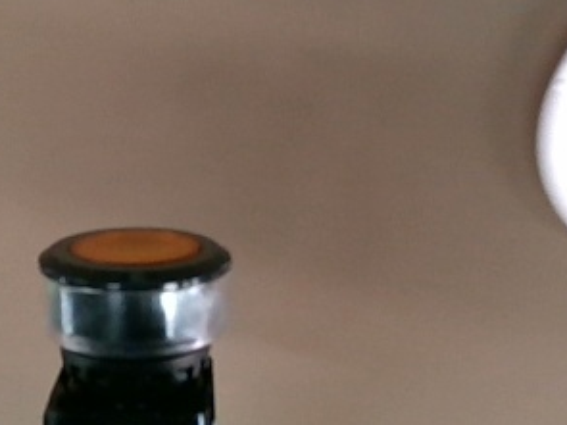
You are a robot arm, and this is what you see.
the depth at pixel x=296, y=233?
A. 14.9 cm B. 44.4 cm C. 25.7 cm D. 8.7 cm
B. 44.4 cm
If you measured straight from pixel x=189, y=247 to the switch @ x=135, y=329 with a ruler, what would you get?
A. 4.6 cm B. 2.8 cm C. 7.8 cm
B. 2.8 cm
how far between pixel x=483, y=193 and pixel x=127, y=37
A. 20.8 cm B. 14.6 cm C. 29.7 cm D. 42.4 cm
A. 20.8 cm
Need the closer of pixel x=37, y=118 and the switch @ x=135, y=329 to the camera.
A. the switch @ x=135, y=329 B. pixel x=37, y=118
A. the switch @ x=135, y=329
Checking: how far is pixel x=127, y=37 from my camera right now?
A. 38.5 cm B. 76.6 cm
A. 38.5 cm
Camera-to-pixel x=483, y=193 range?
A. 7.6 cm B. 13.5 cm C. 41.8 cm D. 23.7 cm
C. 41.8 cm
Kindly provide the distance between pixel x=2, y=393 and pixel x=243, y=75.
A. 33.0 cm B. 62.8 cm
A. 33.0 cm
